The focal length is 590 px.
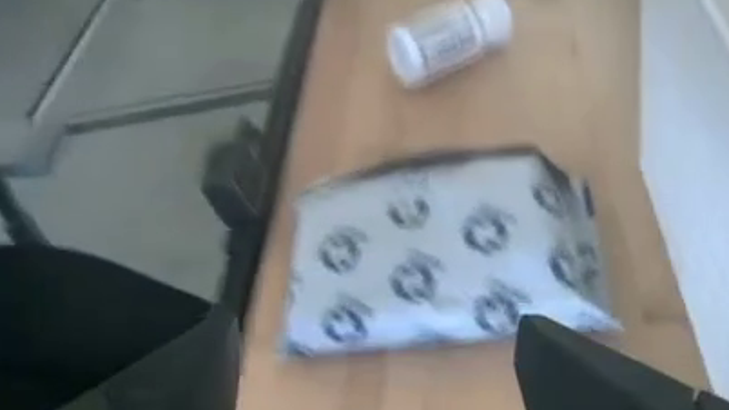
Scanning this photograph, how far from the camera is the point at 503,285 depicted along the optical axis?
310 mm

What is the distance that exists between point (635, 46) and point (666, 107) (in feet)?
0.606

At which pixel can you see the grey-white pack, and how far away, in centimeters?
(448, 253), 32.8 centimeters

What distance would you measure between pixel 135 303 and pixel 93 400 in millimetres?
498

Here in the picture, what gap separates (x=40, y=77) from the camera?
8.475ft

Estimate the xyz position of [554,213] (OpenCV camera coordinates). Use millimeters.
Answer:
(105, 5, 332)

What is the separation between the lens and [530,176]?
347 mm

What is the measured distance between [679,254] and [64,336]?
0.487 metres

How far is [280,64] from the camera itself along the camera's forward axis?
60.0cm

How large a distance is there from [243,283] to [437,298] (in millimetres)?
157

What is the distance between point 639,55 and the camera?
462mm

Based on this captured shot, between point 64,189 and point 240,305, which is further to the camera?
point 64,189

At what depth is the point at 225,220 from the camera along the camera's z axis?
1.407ft

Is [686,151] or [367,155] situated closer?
[686,151]

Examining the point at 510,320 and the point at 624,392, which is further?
the point at 510,320

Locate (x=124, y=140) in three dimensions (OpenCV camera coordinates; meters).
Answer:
(-0.854, -0.228, 2.034)

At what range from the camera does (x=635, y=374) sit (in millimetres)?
79

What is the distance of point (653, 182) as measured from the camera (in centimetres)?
36.0
